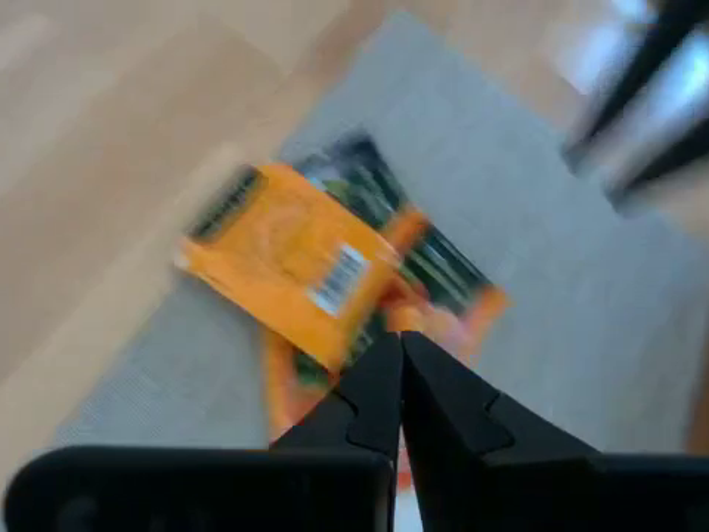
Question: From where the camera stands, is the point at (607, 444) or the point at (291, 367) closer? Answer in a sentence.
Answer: That would be the point at (291, 367).

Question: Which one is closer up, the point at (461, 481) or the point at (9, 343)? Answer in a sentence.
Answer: The nearer one is the point at (461, 481).

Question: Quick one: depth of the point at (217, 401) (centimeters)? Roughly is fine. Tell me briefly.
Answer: 18 centimetres.

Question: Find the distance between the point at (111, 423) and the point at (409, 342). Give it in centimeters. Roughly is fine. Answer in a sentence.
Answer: The distance is about 13 centimetres.

